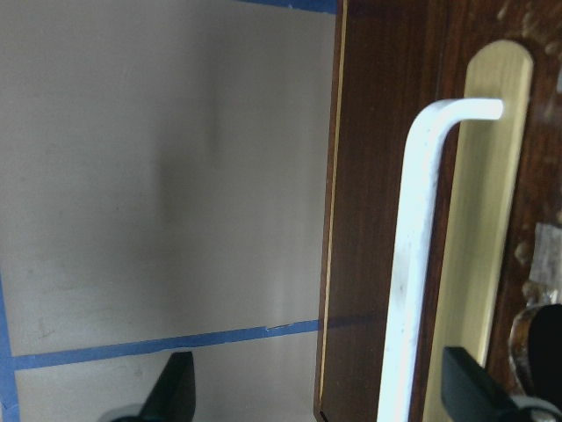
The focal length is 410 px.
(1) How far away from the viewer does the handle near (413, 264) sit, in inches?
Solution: 6.2 inches
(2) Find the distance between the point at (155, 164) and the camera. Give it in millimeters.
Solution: 272 millimeters
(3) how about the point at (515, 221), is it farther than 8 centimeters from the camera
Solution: Yes
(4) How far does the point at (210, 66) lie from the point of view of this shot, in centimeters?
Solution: 26.9 centimeters
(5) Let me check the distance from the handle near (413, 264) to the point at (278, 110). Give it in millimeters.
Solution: 172 millimeters
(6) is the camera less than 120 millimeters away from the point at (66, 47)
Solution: No
